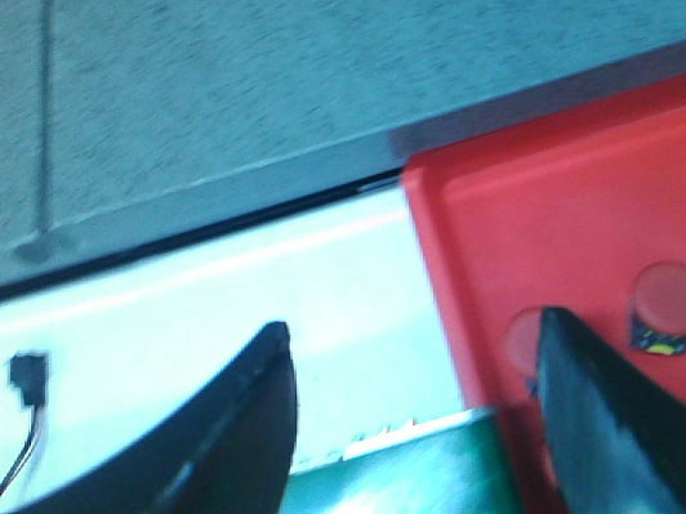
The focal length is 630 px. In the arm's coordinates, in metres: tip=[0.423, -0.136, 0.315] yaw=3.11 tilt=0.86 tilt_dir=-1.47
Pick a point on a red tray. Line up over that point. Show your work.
Red tray: pixel (644, 218)
Spot straight below the gripper: (495, 466)
Offset right in the image ≈ 0.103 m
Offset up in the image ≈ 0.149 m
Image right, in the arm's axes = (cos(yaw), sin(yaw)) = (cos(3.11), sin(3.11)) = (-1.000, 0.032)
Image up, in the arm's axes = (-sin(yaw), cos(yaw)) = (-0.032, -1.000)
Move = offset right · image right + offset up · image up = 0.103 · (-1.000, 0.032) + 0.149 · (-0.032, -1.000) = (-0.108, -0.146) m
New position = tip + move = (0.423, -0.136) + (-0.108, -0.146) = (0.315, -0.282) m
Length of the move = √((-0.108)² + (-0.146)²) = 0.182 m
Lined up before moving (within 0.02 m)? 0.182 ≥ 0.02, so no
